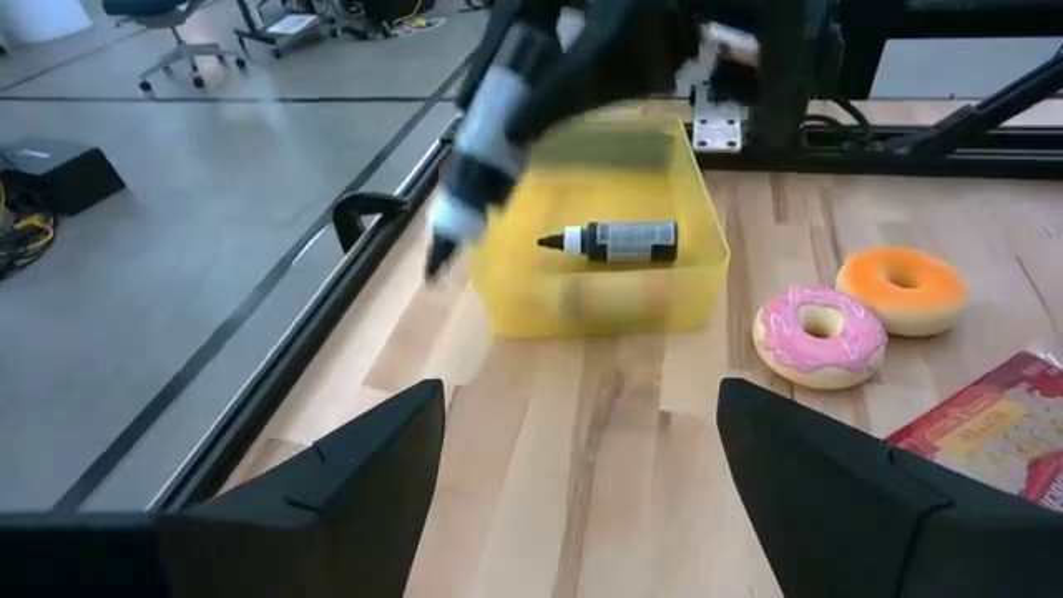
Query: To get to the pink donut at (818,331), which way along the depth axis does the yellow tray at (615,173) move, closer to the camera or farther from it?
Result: closer
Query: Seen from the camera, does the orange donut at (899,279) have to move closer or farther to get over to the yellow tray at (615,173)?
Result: farther
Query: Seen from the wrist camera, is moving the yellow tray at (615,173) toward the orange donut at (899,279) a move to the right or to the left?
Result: right
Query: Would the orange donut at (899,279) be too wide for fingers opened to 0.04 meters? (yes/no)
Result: Yes.
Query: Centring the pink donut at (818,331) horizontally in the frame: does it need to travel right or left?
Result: left
